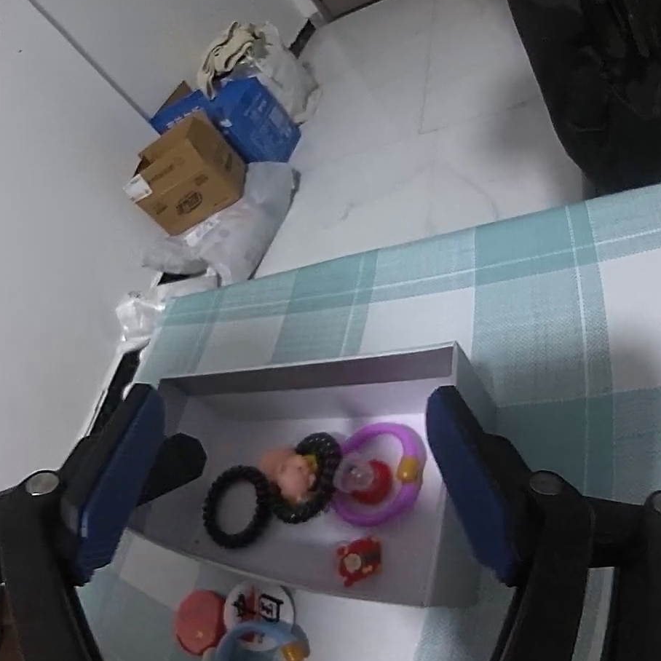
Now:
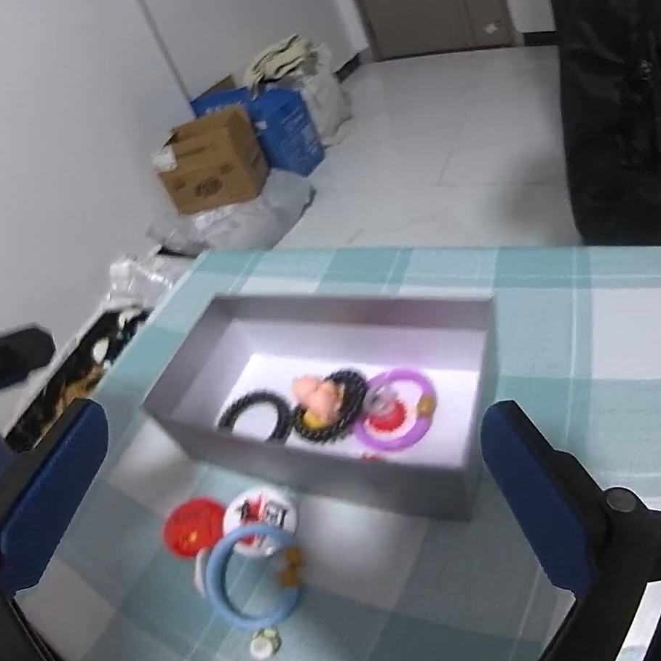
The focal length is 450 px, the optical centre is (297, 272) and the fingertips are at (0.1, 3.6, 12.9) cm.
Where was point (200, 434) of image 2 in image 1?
[182, 543]
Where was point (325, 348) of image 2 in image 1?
[292, 412]
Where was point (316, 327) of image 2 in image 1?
[276, 394]
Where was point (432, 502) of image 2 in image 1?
[431, 588]
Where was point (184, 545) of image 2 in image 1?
[193, 643]
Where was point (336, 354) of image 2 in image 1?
[305, 416]
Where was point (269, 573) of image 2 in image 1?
out of view
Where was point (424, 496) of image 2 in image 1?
[421, 582]
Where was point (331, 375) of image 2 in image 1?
[301, 444]
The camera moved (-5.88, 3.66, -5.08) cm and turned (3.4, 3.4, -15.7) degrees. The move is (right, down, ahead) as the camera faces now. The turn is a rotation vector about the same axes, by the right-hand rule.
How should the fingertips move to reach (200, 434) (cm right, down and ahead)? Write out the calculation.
Match in image 1: (182, 543)
Lens distortion: too large to triangulate
Depth by eye ≈ 22.3 cm
Right of the camera ≈ -5.1 cm
Down from the camera ≈ 8.6 cm
Offset = (right, down, depth) - fingertips = (-5.1, 8.6, 22.3) - (0.1, 3.6, 12.9) = (-5.2, 5.0, 9.4) cm
Would closing now pinch that exact spot? no
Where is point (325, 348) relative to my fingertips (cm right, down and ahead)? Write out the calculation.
Match in image 1: (292, 412)
Lens distortion: small
Corrected for the turn = (292, 412) rotated by (-3.4, -3.4, 15.7) degrees = (223, 432)
Parallax in x = 223 - 325 = -102 px
Pixels from centre = 223 - 297 = -74 px
Depth = (focal length * move right - pixels from centre * move ahead) / parallax = (450 * (-5.88) - (-74) * (-5.08)) / (-102) = (-2646 - 375.92) / (-102) = -3021.92 / (-102) = 29.6 cm
Right of the camera = (x - centre x) * depth / focal length = (325 - 297) * 29.6 / 450 = 1.8 cm
Down from the camera = (y - centre y) * depth / focal length = (348 - 272) * 29.6 / 450 = 5.0 cm
Offset = (right, down, depth) - fingertips = (1.8, 5.0, 29.6) - (0.1, 3.6, 12.9) = (1.7, 1.4, 16.7) cm
Would closing now pinch that exact spot? no
